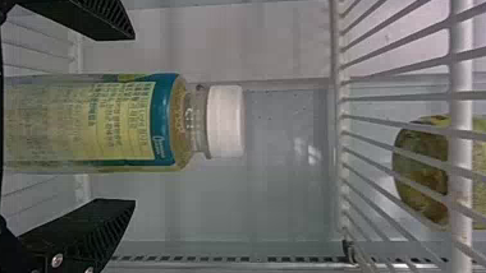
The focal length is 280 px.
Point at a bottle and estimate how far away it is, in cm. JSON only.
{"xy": [95, 123], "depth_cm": 13.0}
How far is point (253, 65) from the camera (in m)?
0.299
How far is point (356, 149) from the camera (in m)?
0.308
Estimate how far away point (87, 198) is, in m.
0.302
